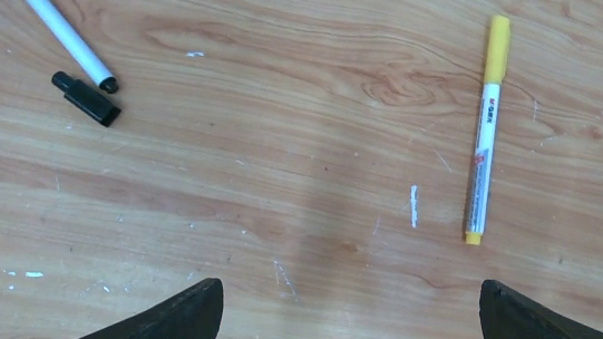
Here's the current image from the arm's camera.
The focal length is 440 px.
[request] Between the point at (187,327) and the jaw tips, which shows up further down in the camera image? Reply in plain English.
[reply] The point at (187,327) is further down in the camera image.
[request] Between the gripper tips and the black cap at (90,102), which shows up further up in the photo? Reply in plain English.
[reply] The black cap at (90,102) is further up in the photo.
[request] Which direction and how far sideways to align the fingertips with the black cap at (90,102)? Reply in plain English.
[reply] 0.134 meters left, roughly.
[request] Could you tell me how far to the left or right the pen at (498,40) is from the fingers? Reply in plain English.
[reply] That's 0.096 meters right.
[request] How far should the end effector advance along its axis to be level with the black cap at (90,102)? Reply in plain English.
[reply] Roughly 0.120 meters ahead of the tips.
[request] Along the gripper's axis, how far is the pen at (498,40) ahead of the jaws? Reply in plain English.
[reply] Around 0.181 meters forward.
